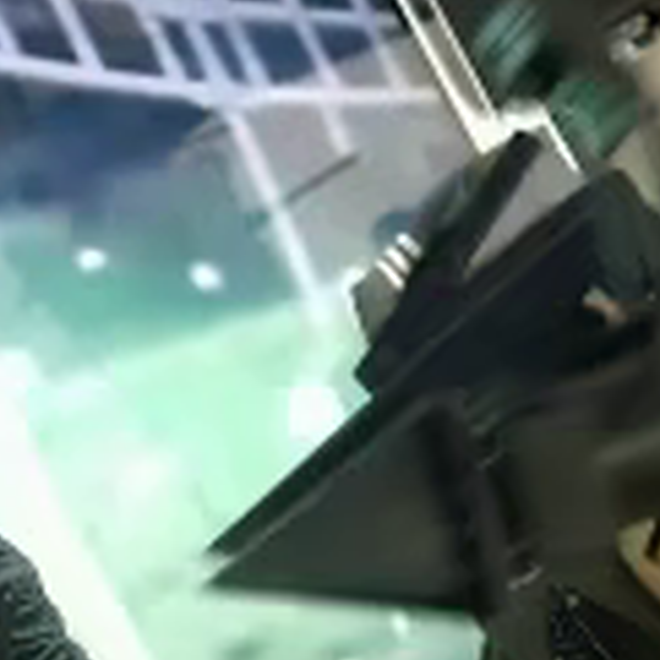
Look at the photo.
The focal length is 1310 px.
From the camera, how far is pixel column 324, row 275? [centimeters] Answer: 64.6 centimeters.
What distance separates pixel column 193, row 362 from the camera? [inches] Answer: Approximately 21.5 inches.
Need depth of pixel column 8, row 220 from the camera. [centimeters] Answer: Roughly 50.5 centimeters from the viewpoint.
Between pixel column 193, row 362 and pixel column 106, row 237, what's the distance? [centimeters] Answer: About 6.3 centimeters apart.
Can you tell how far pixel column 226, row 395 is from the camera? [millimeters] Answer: The depth is 551 millimeters.
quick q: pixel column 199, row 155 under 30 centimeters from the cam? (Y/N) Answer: N
